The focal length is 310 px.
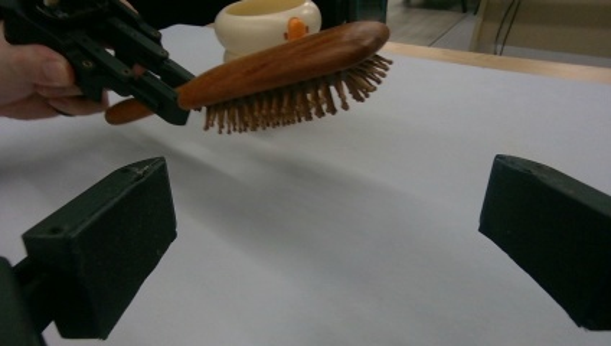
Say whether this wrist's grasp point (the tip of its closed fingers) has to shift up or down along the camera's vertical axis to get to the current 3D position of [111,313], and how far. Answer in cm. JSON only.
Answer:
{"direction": "down", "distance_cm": 2.2}

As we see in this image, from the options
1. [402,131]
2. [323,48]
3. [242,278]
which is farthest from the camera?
[402,131]

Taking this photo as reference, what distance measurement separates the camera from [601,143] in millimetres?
249

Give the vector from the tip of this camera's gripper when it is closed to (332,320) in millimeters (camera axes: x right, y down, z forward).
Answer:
(5, 71, 51)

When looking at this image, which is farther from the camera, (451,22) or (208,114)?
(451,22)

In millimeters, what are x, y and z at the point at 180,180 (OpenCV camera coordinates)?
(-104, 7, 263)

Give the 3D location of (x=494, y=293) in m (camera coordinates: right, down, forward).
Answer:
(0.101, 0.064, 0.166)

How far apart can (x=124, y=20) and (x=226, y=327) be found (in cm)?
23.9

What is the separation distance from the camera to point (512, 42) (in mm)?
1284

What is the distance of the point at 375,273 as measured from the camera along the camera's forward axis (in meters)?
0.183

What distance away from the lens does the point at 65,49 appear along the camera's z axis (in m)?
0.205

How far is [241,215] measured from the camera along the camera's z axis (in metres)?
0.226

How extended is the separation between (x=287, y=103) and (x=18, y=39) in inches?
7.55

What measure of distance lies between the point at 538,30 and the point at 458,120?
50.99 inches

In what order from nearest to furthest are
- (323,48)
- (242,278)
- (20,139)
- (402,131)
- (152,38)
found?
1. (323,48)
2. (242,278)
3. (152,38)
4. (402,131)
5. (20,139)

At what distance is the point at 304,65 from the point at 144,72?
129 mm

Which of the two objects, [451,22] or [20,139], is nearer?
[20,139]

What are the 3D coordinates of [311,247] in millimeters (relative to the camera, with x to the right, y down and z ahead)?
(4, 48, 201)

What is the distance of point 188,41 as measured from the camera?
56.6cm

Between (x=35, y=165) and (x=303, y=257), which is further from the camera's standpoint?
(x=35, y=165)

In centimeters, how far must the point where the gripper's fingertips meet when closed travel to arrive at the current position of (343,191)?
12.7

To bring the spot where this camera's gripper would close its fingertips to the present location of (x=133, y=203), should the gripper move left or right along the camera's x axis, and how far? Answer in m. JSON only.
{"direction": "left", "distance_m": 0.047}

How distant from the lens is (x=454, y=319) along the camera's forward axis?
15.8 cm

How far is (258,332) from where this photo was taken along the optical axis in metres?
0.162

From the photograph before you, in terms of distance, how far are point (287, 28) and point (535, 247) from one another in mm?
250

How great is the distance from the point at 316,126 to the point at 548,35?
1.374 m

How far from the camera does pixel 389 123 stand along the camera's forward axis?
11.94 inches
